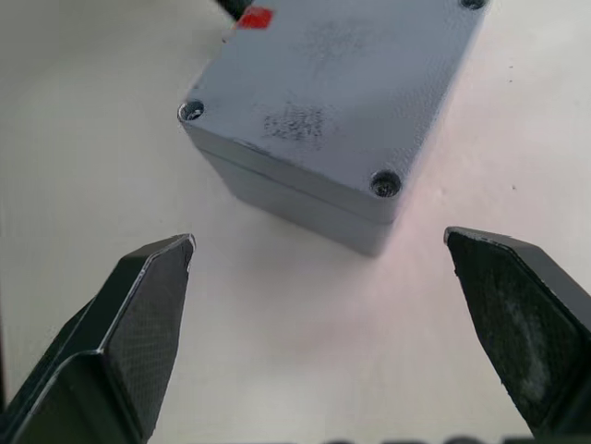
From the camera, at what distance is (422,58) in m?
0.110

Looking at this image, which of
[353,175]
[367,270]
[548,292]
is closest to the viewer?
[548,292]

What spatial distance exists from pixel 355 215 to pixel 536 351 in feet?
0.214

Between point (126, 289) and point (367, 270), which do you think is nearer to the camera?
point (126, 289)

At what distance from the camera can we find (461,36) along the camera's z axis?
0.111m

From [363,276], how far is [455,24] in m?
0.098

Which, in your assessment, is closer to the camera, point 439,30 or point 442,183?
point 439,30

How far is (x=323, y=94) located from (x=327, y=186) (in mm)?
29

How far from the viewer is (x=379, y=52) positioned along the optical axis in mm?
113

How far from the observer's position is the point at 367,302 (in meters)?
0.151

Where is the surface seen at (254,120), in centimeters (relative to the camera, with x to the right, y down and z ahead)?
(-1.3, -3.0, 11.1)

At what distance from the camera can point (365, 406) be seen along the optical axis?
0.452 feet

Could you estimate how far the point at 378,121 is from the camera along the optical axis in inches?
4.14

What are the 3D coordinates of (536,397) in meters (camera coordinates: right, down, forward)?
(0.044, 0.033, 0.066)

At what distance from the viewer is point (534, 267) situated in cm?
6.7

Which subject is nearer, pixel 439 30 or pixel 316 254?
pixel 439 30

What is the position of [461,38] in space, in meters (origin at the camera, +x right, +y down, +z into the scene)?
(0.051, -0.056, 0.111)

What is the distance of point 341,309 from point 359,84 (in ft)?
0.294

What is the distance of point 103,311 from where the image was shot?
0.203 feet

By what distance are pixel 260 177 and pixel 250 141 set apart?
22 mm

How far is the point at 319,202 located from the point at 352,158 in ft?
0.087

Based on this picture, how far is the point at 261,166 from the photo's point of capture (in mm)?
119

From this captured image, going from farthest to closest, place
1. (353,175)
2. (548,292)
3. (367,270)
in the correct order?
(367,270) > (353,175) > (548,292)
